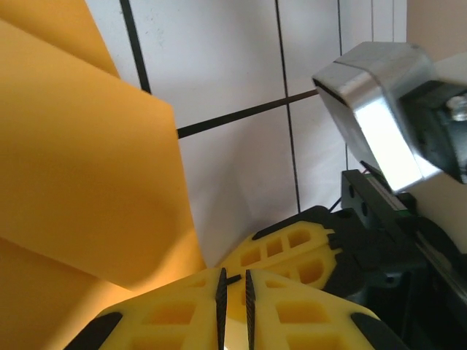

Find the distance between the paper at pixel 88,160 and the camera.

Somewhere near 8.7 cm.

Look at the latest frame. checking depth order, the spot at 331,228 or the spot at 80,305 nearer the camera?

Going with the spot at 80,305.

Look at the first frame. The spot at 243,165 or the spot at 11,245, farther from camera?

It would be the spot at 243,165.

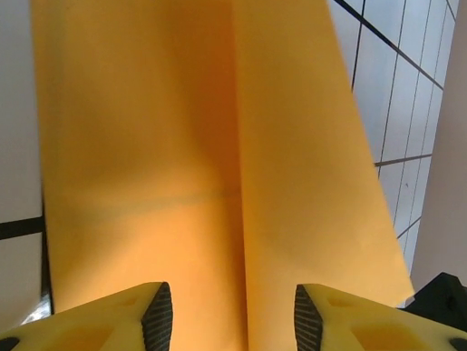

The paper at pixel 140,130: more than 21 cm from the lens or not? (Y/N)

N

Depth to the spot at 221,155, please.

About 13.9 cm.

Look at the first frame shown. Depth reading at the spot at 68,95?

I'd say 8.2 cm.

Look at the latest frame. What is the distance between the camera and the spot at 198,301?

14.3 cm from the camera.

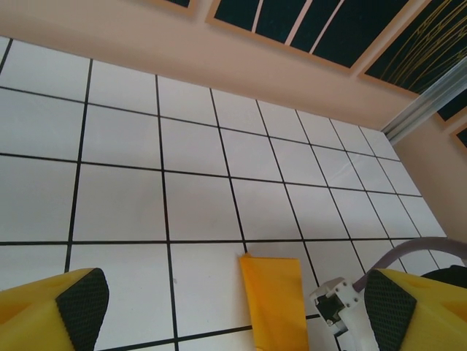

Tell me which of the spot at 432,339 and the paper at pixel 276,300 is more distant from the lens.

The paper at pixel 276,300 is farther.

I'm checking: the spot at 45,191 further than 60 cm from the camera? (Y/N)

N

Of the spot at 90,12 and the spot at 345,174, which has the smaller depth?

The spot at 90,12 is nearer.

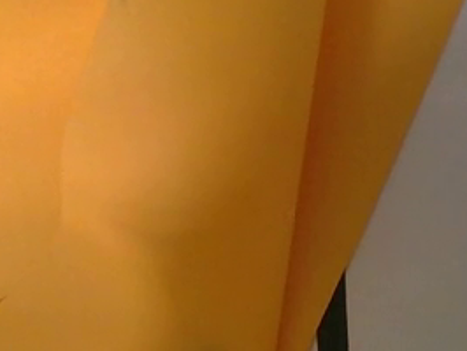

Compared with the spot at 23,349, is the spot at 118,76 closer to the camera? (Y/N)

Y

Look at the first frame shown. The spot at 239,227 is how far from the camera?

Estimated at 15.1 cm.

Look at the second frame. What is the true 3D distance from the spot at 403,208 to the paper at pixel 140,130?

42.0 cm or so.

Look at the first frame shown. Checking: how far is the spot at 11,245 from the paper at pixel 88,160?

2.9 cm

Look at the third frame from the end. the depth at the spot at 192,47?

The depth is 11.7 cm.

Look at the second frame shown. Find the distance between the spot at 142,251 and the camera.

It's about 11.5 cm away.

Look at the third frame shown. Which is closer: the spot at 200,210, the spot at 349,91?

The closer one is the spot at 200,210.

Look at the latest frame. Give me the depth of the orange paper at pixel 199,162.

Roughly 9.6 cm from the viewpoint.

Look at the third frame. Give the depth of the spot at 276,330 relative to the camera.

The spot at 276,330 sits about 32.5 cm away.

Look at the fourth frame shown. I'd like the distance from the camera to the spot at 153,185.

Close to 10.0 cm.

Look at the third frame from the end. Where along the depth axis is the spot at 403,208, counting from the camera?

It's roughly 44.7 cm from the lens.

